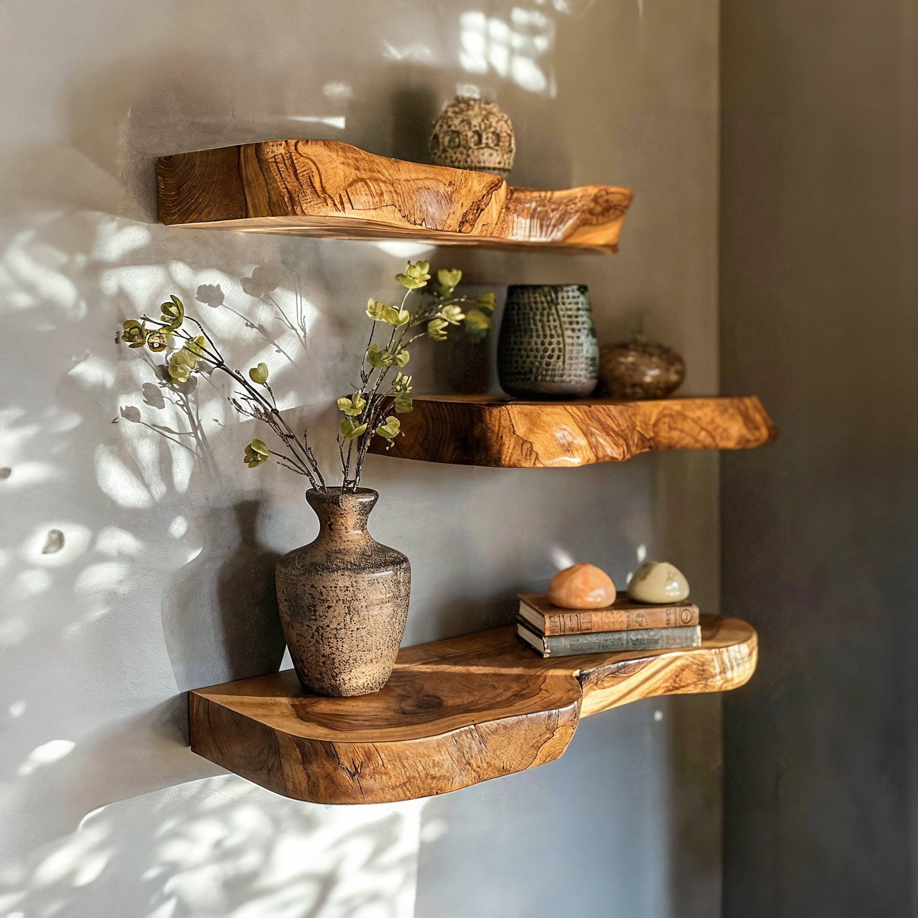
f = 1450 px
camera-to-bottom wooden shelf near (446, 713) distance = 4.9 feet
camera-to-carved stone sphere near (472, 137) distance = 5.4 feet
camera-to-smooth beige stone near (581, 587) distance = 5.7 feet
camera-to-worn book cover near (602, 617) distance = 5.7 feet
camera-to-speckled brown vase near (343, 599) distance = 5.0 feet
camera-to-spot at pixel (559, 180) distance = 6.2 feet
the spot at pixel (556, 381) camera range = 5.6 feet
